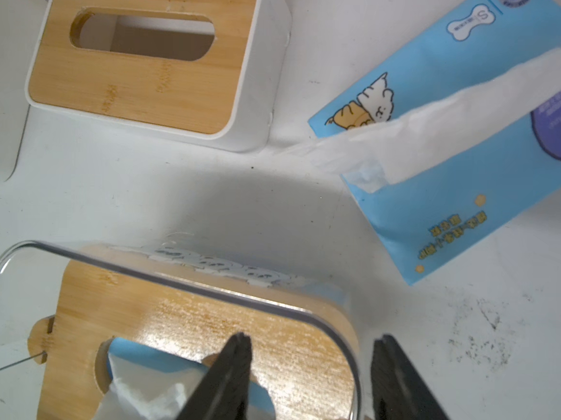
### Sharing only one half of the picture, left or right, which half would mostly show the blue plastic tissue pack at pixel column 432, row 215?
Right

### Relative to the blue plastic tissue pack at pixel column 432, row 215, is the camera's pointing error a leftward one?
Yes

